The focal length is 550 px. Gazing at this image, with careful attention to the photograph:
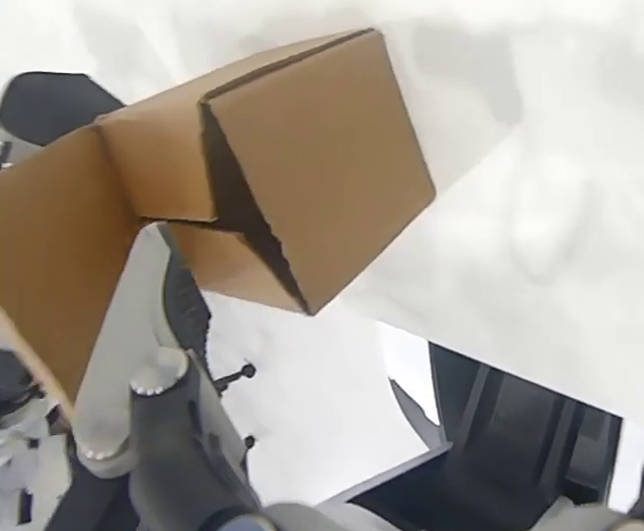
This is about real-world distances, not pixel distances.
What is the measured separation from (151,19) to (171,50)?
1.9 cm

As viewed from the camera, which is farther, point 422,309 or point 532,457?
point 532,457

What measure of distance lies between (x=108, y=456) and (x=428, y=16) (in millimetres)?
166

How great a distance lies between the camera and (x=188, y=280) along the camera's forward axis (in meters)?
0.12

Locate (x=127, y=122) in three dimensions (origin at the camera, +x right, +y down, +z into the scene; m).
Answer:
(-0.065, -0.050, 0.193)

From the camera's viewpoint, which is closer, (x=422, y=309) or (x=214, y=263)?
(x=214, y=263)

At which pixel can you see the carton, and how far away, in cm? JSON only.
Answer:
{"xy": [279, 173], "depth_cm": 17.7}

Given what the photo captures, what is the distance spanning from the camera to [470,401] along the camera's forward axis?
88.5 centimetres

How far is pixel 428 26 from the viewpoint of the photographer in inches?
7.31

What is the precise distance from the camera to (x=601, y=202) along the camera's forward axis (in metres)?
0.18

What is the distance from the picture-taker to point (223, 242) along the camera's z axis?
19.4cm

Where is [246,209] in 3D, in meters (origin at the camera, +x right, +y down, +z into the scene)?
(-0.022, -0.019, 0.176)

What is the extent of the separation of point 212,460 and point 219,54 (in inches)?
9.38

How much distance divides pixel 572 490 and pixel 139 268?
0.90 meters

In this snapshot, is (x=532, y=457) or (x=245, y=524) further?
(x=532, y=457)

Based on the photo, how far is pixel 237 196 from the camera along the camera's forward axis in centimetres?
17.5

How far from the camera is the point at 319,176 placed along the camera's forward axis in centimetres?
18.8

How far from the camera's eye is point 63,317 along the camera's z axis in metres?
0.20
